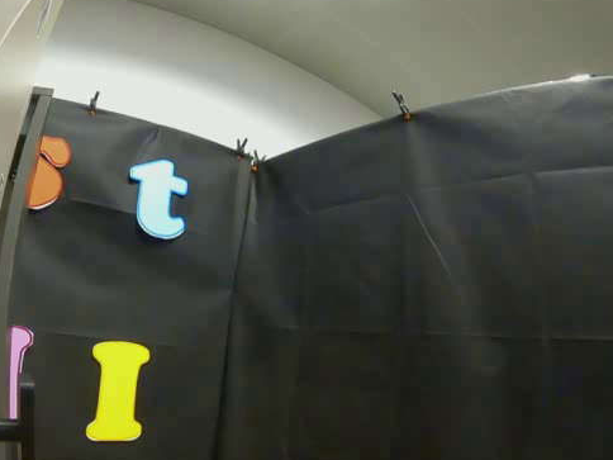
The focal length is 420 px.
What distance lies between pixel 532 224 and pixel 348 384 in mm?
538

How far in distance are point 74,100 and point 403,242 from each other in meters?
0.949

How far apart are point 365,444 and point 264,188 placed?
85.0 centimetres

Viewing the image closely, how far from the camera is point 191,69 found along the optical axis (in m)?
1.352

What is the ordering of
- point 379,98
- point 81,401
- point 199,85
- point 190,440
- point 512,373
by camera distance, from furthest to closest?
point 379,98 > point 199,85 > point 190,440 > point 81,401 > point 512,373

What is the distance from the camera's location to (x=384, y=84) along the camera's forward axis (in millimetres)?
2004

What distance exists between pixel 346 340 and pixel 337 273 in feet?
0.589

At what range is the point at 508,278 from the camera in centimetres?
69.7

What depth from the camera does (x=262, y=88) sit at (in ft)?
5.218

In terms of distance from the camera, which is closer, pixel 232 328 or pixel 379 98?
pixel 232 328

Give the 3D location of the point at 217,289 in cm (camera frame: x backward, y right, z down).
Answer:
(-110.9, -25.0, 18.8)

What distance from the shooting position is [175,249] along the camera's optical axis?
1.044 metres

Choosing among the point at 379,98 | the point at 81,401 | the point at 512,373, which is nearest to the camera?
the point at 512,373

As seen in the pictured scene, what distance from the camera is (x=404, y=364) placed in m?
0.758

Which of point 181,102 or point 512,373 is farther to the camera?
point 181,102

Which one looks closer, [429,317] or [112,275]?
[429,317]

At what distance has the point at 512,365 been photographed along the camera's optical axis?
2.068ft

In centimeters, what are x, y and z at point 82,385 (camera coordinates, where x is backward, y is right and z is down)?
(-77.4, -51.6, 40.1)

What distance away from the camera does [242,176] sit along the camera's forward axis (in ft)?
4.207

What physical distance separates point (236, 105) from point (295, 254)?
0.728m

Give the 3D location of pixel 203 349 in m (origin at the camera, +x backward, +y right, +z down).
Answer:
(-1.030, -0.276, 0.365)

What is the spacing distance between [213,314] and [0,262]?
0.800 meters

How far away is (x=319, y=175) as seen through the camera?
1094mm
